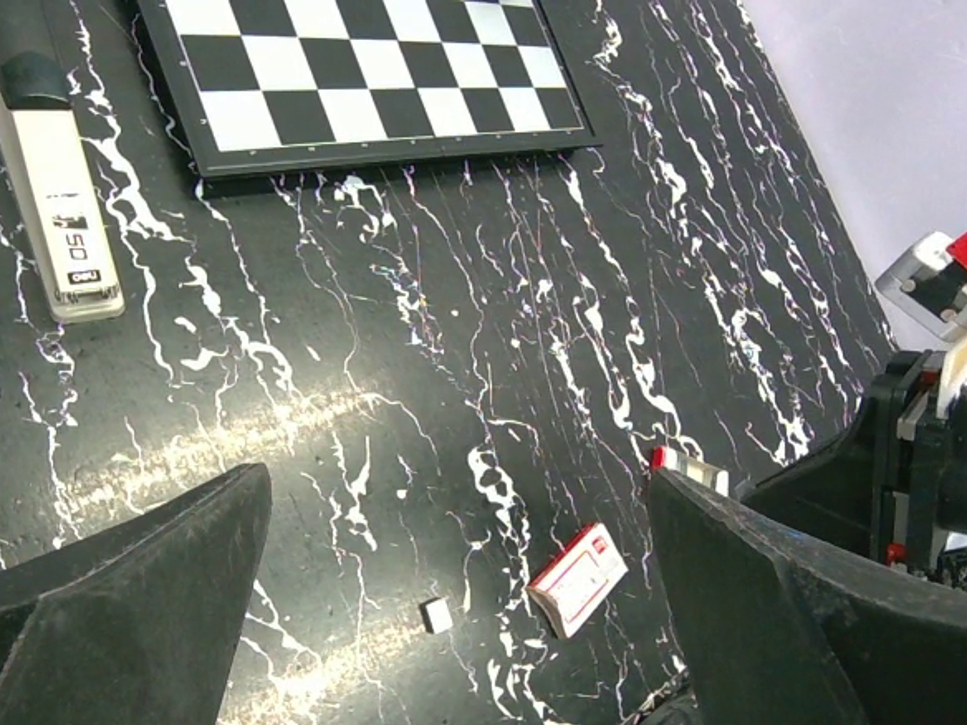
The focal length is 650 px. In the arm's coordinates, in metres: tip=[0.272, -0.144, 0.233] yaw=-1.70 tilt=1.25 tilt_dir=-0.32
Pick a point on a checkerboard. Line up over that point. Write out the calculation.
Checkerboard: pixel (282, 83)
Where the gripper would land: (243, 553)
Gap right in the picture ≈ -0.016 m, after correcting for the viewing angle (in raw pixels, the point is right of the landing spot)
Gap up in the picture ≈ 0.268 m
Picture right, in the arm's axes = (cos(yaw), sin(yaw)) = (cos(-1.70), sin(-1.70)) = (-0.129, -0.992)
Picture up, in the arm's axes = (-sin(yaw), cos(yaw)) = (0.992, -0.129)
Move = gap right × picture right + gap up × picture up = -0.016 × (-0.129, -0.992) + 0.268 × (0.992, -0.129) = (0.268, -0.019) m
New position = tip + move = (0.272, -0.144) + (0.268, -0.019) = (0.540, -0.163) m
Length of the move = √(0.268² + (-0.019)²) = 0.269 m
Lined up already (within 0.02 m)? 0.269 ≥ 0.02, so no
